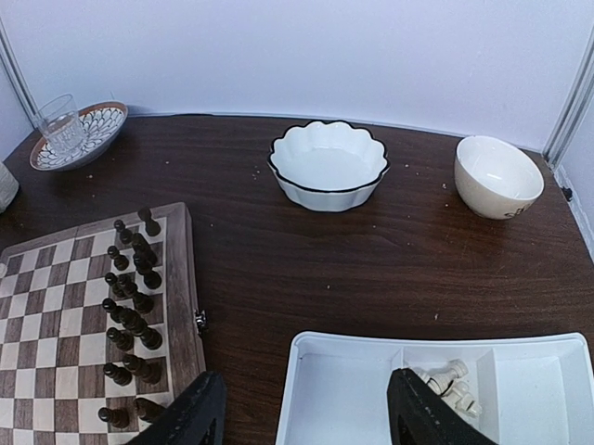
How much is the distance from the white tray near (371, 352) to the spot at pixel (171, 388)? approximately 0.160 metres
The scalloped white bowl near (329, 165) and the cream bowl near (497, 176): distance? approximately 0.227 metres
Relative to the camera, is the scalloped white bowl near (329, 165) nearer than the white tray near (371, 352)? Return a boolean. false
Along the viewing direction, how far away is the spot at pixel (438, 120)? approximately 0.486 metres
